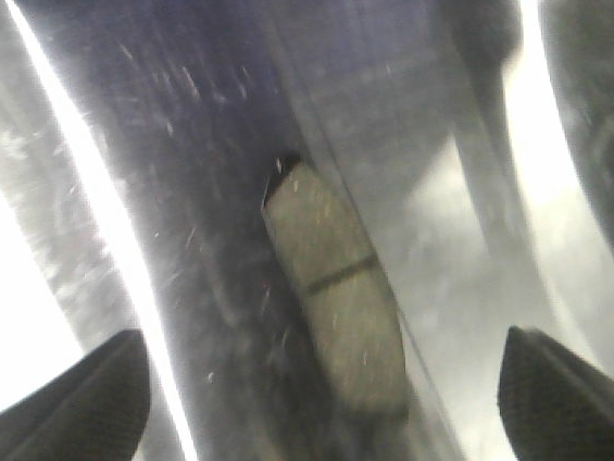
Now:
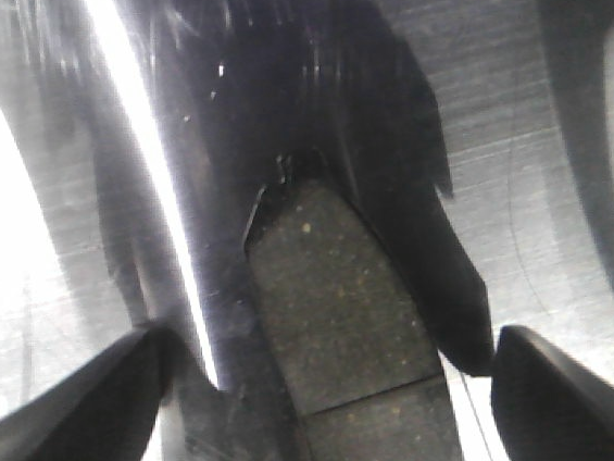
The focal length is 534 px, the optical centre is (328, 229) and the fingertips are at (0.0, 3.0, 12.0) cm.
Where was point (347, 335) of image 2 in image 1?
[323, 240]
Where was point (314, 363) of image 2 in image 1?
[307, 258]
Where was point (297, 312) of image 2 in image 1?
[295, 232]
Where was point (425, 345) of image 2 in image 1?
[366, 240]
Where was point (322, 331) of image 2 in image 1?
[309, 240]
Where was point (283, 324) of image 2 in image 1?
[288, 239]
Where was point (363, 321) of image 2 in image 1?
[331, 231]
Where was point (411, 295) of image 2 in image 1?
[355, 215]
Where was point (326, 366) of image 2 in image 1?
[314, 259]
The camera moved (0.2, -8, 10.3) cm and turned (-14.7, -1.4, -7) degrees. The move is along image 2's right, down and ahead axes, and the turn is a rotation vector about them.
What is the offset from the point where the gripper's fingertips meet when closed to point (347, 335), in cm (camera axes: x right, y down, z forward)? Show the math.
Match in image 1: (323, 240)
Lens distortion: small
With the camera's turn undone = (323, 240) rotated by (14.7, 1.4, 7) degrees = (343, 101)
Shift in y = 101 − 335 = -234 px
Pixels from centre = 101 − 229 = -128 px
Depth = (focal length × move down − pixels from centre × move ahead) ÷ shift = (534 × (-8) − (-128) × 10.3) ÷ (-234) = (-4272 − (-1318.4)) ÷ (-234) = -2953.6 ÷ (-234) = 12.6 cm
Right of the camera = (x − centre x) × depth ÷ focal length = (347 − 328) × 12.6 ÷ 534 = 0.4 cm
Down from the camera = (y − centre y) × depth ÷ focal length = (335 − 229) × 12.6 ÷ 534 = 2.5 cm
From the fingertips = (right, down, depth) − fingertips = (0.4, 2.5, 12.6) − (0.0, 3.0, 12.0) = (0.4, -0.5, 0.6) cm
Is that point where the fingertips would close? maybe
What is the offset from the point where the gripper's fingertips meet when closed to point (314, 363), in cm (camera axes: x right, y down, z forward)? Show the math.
Match in image 1: (307, 258)
Lens distortion: small
With the camera's turn undone = (307, 258) rotated by (14.7, 1.4, 7) degrees = (325, 118)
Shift in y = 118 − 363 = -245 px
Pixels from centre = 118 − 229 = -111 px
Depth = (focal length × move down − pixels from centre × move ahead) ÷ shift = (534 × (-8) − (-111) × 10.3) ÷ (-245) = (-4272 − (-1143.3)) ÷ (-245) = -3128.7 ÷ (-245) = 12.8 cm
Right of the camera = (x − centre x) × depth ÷ focal length = (314 − 328) × 12.8 ÷ 534 = -0.3 cm
Down from the camera = (y − centre y) × depth ÷ focal length = (363 − 229) × 12.8 ÷ 534 = 3.2 cm
From the fingertips = (right, down, depth) − fingertips = (-0.3, 3.2, 12.8) − (0.0, 3.0, 12.0) = (-0.3, 0.2, 0.8) cm
Is that point where the fingertips would close? maybe
